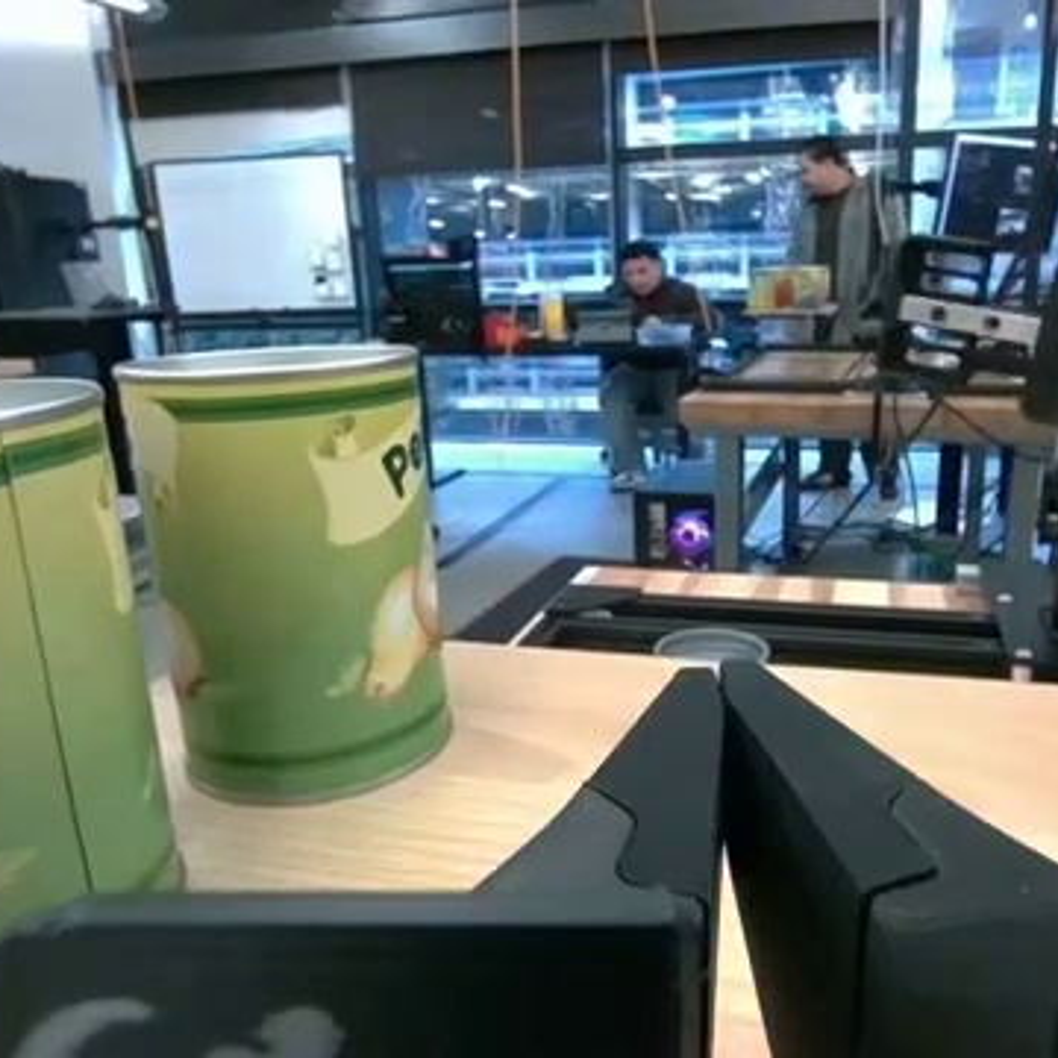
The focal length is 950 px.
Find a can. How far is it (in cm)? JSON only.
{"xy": [277, 442], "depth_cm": 19.9}
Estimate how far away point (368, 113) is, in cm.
442.6
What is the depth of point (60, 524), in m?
0.15
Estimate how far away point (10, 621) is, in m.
0.15
